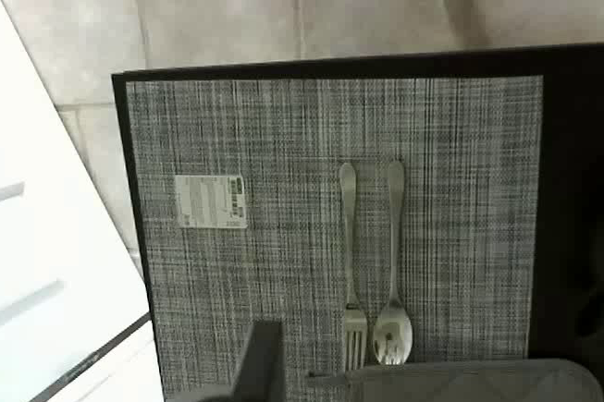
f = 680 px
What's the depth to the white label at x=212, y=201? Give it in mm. ~572 mm
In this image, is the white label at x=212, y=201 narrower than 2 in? No
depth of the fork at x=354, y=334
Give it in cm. ~57.7 cm
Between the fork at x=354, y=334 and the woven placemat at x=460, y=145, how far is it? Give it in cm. ~18.0 cm
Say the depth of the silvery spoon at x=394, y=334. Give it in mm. ~563 mm
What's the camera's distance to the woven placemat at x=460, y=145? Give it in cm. ~51.1 cm
